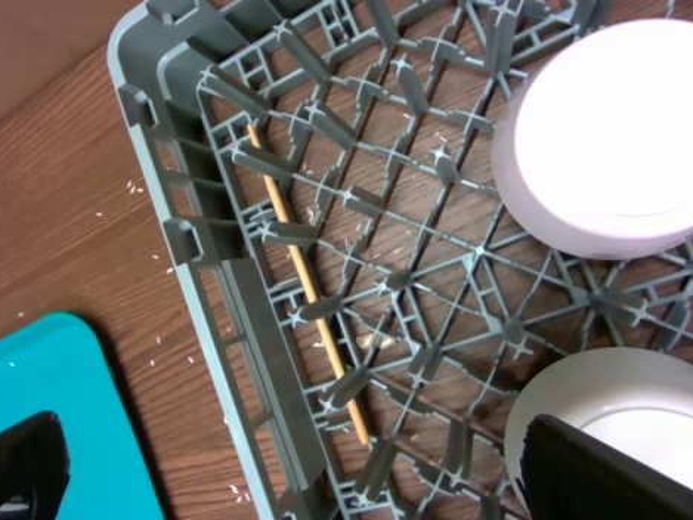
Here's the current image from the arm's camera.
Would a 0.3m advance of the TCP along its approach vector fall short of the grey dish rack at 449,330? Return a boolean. false
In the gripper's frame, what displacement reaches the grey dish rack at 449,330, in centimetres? right 10.4cm, down 10.3cm and forward 20.3cm
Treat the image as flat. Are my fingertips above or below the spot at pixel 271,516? above
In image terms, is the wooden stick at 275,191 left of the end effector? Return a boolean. true
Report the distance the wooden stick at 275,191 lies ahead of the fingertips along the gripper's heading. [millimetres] about 263mm
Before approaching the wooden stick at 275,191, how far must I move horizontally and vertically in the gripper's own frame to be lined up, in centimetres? left 1.4cm and down 2.4cm
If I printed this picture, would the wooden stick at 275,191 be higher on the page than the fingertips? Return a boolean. true
